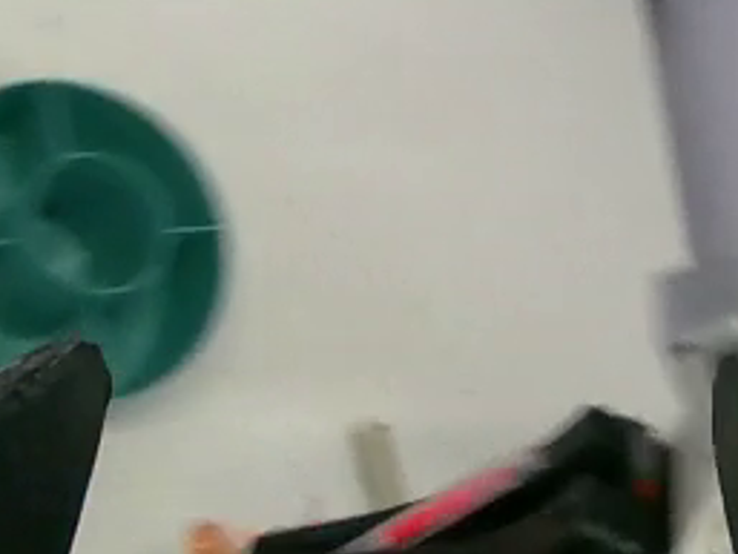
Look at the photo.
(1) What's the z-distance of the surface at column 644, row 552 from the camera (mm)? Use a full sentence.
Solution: The z-distance from the camera to the surface at column 644, row 552 is 283 millimetres.
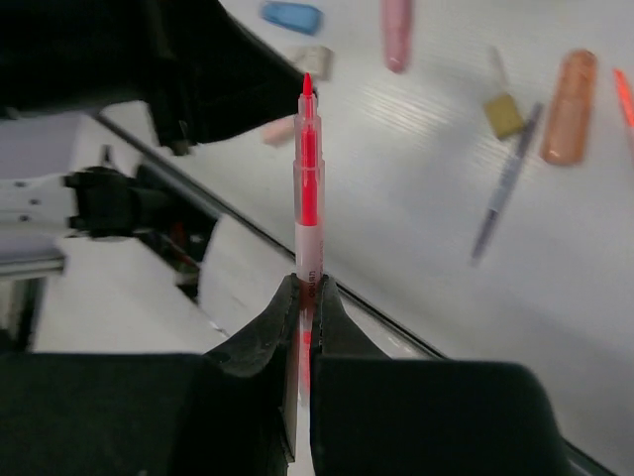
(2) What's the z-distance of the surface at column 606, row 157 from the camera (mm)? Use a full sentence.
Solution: The z-distance from the camera to the surface at column 606, row 157 is 292 millimetres.
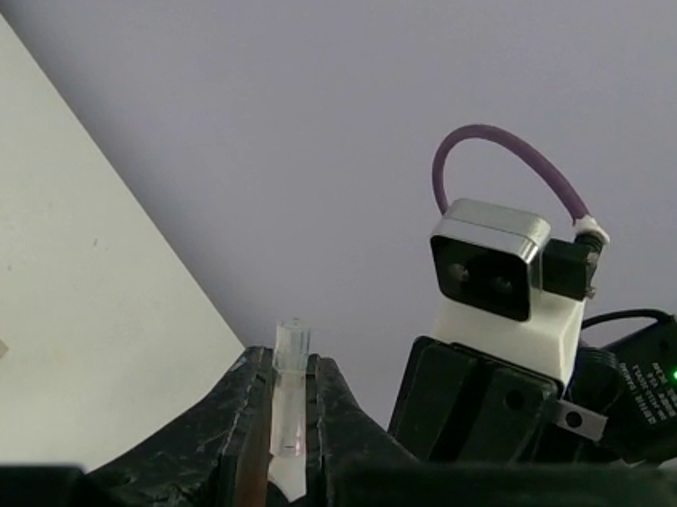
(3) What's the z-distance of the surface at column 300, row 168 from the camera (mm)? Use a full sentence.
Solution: The z-distance from the camera to the surface at column 300, row 168 is 821 millimetres.
